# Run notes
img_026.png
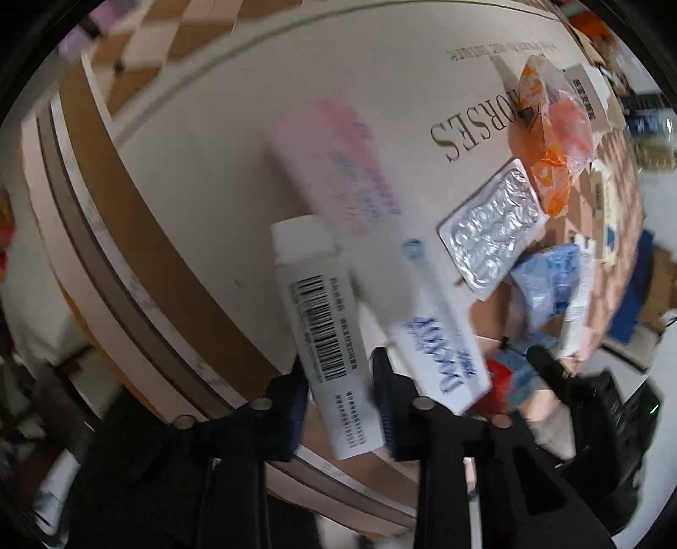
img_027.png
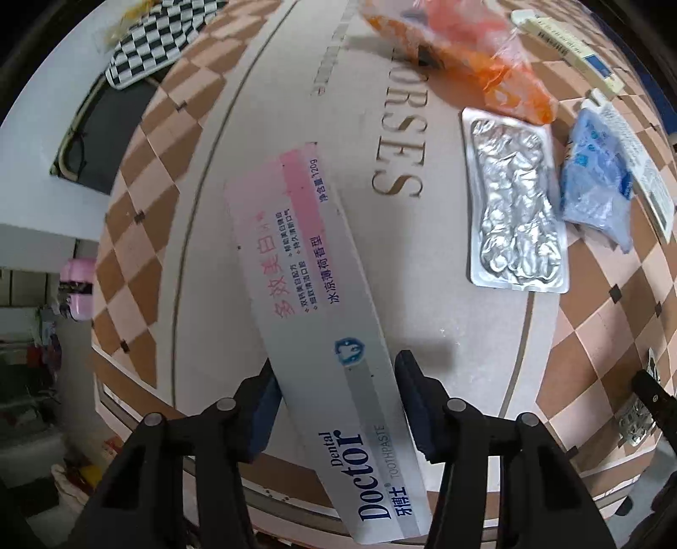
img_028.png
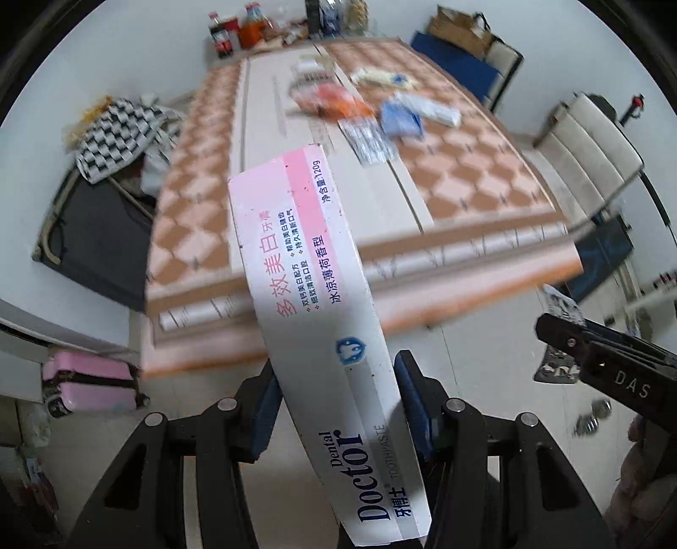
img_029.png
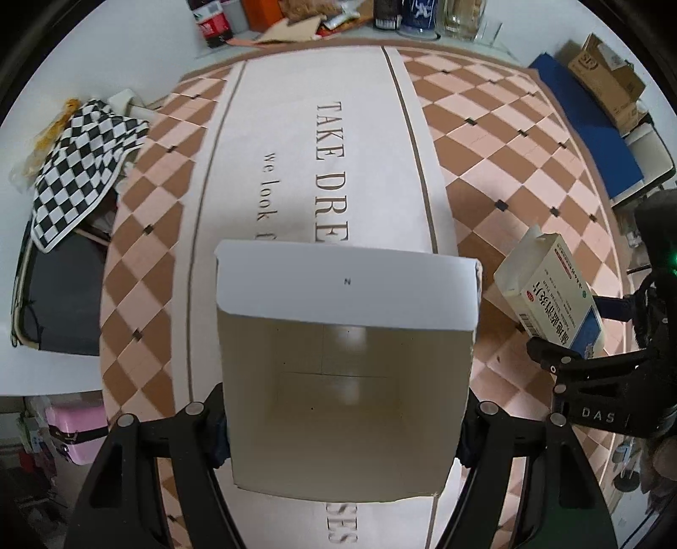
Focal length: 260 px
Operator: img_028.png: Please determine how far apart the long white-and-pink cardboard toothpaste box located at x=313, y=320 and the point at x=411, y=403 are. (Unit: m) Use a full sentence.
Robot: The Euclidean distance from the long white-and-pink cardboard toothpaste box located at x=313, y=320 to the point at x=411, y=403 measures 0.047 metres.
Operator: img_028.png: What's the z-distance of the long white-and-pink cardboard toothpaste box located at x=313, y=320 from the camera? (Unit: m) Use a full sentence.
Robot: The long white-and-pink cardboard toothpaste box located at x=313, y=320 appears at a camera distance of 0.093 metres.
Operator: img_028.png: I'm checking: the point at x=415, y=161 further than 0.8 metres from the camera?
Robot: no
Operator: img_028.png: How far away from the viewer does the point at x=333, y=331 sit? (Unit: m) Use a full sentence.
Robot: The distance between the lens and the point at x=333, y=331 is 0.092 metres.
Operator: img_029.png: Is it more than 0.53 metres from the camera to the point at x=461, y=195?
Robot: no
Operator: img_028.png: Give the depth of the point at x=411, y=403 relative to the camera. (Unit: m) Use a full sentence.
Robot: The point at x=411, y=403 has a depth from the camera of 0.085 metres.
